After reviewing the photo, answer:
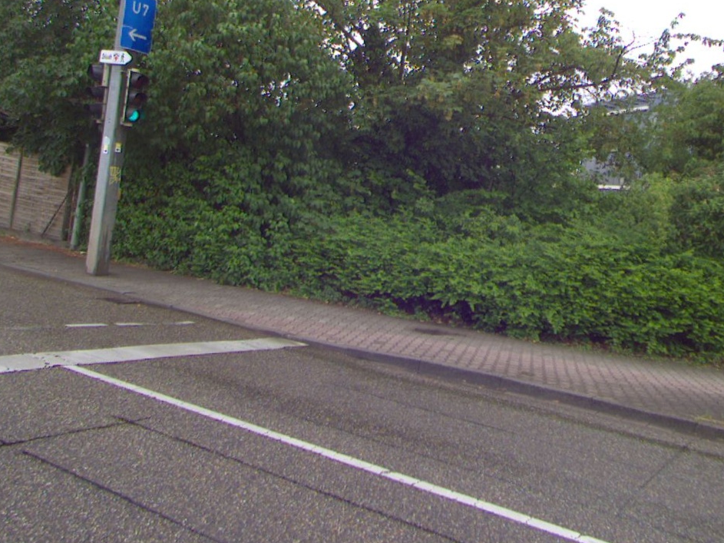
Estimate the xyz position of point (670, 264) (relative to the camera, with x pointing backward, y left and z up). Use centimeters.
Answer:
(-1137, -477, 10)

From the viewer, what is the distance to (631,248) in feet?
37.7

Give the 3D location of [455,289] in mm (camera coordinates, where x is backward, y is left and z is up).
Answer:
(-11874, -1487, -270)

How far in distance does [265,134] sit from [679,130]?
9703 mm

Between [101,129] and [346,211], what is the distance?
14.7ft

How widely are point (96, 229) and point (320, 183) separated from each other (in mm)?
4549

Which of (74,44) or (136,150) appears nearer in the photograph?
(136,150)

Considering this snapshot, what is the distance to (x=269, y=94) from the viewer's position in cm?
1317

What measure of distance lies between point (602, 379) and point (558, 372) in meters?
0.52

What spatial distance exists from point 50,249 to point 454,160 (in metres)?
8.27

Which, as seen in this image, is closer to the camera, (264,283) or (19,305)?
(19,305)

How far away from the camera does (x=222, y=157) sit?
13.1 metres

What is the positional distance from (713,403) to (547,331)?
175 inches

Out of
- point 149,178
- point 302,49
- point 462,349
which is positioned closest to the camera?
point 462,349

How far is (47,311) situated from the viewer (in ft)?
29.9

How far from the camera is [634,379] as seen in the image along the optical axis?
9098mm

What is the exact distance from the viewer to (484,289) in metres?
11.9

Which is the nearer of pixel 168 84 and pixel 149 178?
pixel 168 84

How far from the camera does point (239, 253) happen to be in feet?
42.4

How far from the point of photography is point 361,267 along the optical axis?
41.2 feet

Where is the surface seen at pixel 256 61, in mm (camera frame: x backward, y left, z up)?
(-11618, 1606, 3110)

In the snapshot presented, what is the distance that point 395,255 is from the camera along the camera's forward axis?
12.4m

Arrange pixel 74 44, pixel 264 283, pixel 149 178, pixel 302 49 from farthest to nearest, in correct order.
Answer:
pixel 74 44
pixel 149 178
pixel 264 283
pixel 302 49
